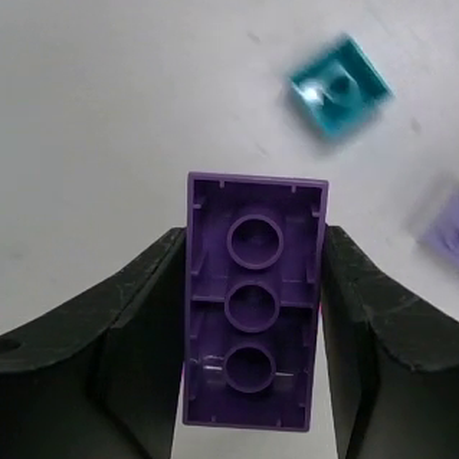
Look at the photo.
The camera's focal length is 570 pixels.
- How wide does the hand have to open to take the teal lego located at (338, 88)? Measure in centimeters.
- About 3.2 cm, judging by the image.
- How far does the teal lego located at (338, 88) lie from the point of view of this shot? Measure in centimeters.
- About 23.2 cm from the camera.
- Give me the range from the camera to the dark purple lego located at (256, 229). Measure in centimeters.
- About 13.3 cm.
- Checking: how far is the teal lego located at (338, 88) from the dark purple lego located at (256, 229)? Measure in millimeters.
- Approximately 114 mm.
